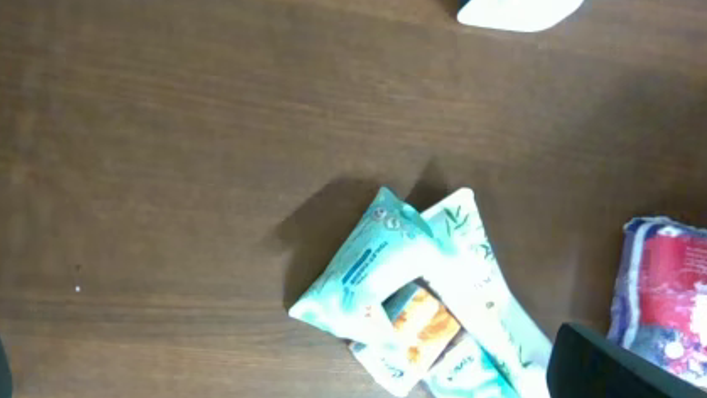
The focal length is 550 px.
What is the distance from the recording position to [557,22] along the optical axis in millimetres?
511

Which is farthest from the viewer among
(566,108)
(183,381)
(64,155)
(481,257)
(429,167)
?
(566,108)

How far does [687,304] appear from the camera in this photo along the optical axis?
19.04 inches

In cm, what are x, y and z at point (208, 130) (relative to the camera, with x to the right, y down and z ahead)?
(-11.4, -5.4, 41.8)

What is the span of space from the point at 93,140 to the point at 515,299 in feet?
1.23

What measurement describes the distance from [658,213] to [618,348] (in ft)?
1.68

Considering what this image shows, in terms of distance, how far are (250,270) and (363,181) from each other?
11.7 centimetres

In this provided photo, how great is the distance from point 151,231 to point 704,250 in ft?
1.47

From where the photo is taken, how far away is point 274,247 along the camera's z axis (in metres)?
0.43

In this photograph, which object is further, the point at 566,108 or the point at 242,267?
the point at 566,108

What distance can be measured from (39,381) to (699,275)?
0.53 m

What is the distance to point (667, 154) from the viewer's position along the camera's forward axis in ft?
1.80

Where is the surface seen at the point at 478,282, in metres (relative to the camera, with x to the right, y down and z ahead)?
(0.094, 0.064, 0.441)

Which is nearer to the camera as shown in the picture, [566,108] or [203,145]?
[203,145]

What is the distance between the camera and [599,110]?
1.723 feet

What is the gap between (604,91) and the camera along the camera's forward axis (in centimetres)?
52.7

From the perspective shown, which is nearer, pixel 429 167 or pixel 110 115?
pixel 110 115

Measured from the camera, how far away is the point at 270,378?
43.6cm

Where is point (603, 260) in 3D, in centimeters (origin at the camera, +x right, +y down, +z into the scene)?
(22.2, 5.4, 52.7)

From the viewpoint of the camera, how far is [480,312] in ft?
1.46

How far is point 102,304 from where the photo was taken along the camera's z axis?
396 millimetres

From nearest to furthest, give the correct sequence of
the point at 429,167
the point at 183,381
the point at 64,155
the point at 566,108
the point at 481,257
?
1. the point at 64,155
2. the point at 183,381
3. the point at 481,257
4. the point at 429,167
5. the point at 566,108

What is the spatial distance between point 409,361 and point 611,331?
0.654 feet
